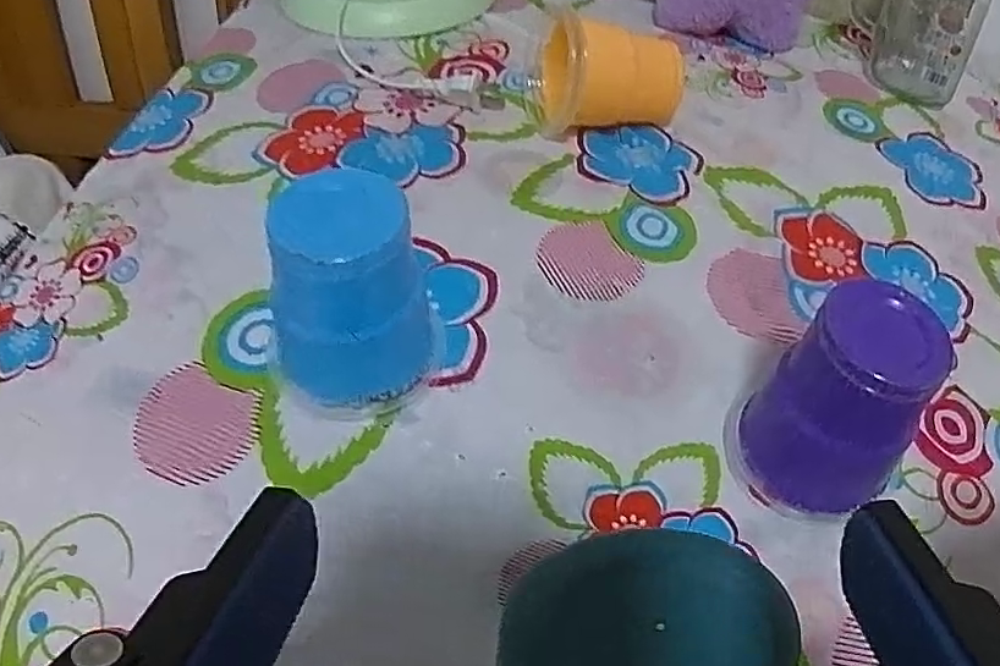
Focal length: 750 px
If a person carried the orange cup at pixel (603, 72) to the dark teal cup at pixel (650, 651), would they be moving it farther from the camera or closer to the camera?
closer
In the image, to move the orange cup at pixel (603, 72) to the dark teal cup at pixel (650, 651), is the direction down or up?
down
In this gripper camera view, is the orange cup at pixel (603, 72) too wide to fit between fingers that open to 0.08 meters? (yes/no)
no
